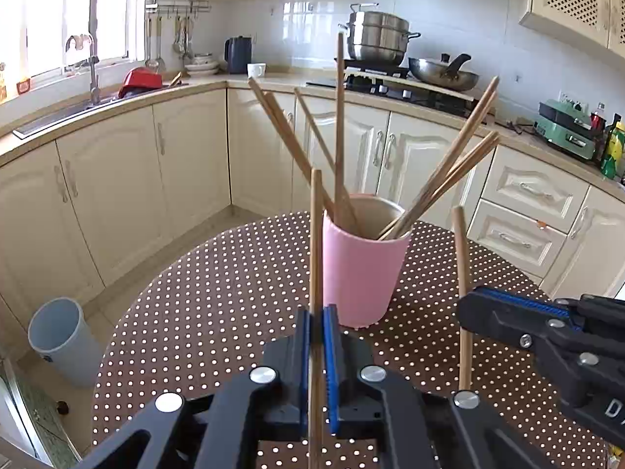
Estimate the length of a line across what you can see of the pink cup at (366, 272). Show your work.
Real size ~ 13.8 cm
Edges: (366, 195), (366, 325)
Size in pixels = 325 - 195 = 130 px
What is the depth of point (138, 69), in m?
1.149
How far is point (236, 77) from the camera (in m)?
1.392
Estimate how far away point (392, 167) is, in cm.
109.8
